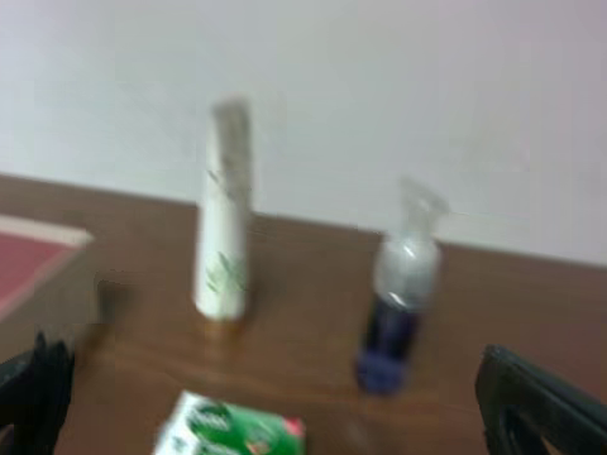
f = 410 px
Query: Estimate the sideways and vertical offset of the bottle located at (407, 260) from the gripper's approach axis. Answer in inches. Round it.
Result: In the tool frame, pointing the fingers straight at the bottle located at (407, 260) calls for a shift of 4in to the right and 3in down.
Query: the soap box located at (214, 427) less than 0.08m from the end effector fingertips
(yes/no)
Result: No.
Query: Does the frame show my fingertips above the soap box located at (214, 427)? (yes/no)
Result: Yes.
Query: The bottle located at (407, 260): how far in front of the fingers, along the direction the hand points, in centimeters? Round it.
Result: 19cm from the fingertips.
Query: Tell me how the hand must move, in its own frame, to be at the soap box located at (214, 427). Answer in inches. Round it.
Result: Go 2in to the left, 6in down and 4in forward.
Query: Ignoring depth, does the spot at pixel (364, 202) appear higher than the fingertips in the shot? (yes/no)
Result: Yes.
